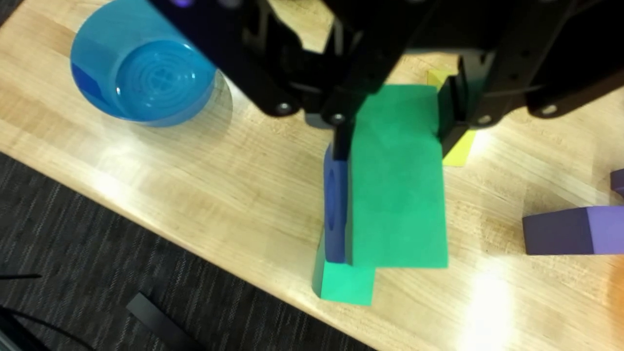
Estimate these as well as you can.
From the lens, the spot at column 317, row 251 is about 31.8 cm away.
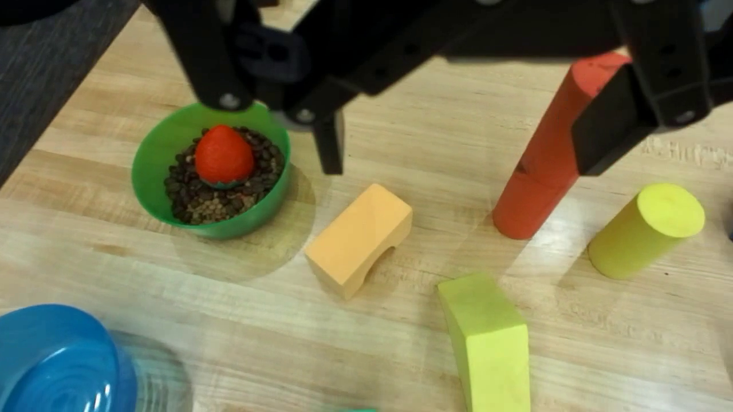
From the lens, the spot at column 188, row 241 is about 34.2 cm away.
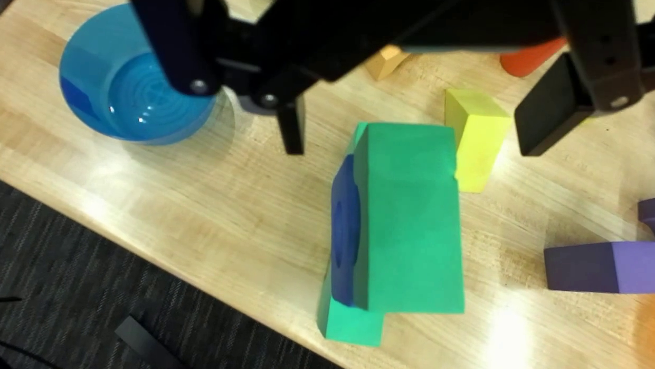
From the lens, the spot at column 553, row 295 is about 32.5 cm away.
